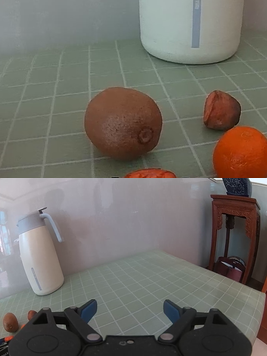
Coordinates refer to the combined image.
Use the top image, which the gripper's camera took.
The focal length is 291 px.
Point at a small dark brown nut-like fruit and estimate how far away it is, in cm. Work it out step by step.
Position in the image: (221, 115)
Opposite edges: (218, 130), (226, 92)
Span in the image = sqrt((226 - 218)^2 + (130 - 92)^2) = 39 px
Actual span ≈ 2.9 cm
Distance from the camera = focal length * actual span / span in the image = 291 * 2.9 / 39 = 21.6 cm
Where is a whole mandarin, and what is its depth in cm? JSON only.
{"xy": [243, 158], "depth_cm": 16.0}
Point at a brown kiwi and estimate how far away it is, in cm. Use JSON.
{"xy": [123, 123], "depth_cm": 17.7}
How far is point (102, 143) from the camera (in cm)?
18.0
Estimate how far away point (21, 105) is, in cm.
26.3
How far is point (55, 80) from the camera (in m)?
0.304
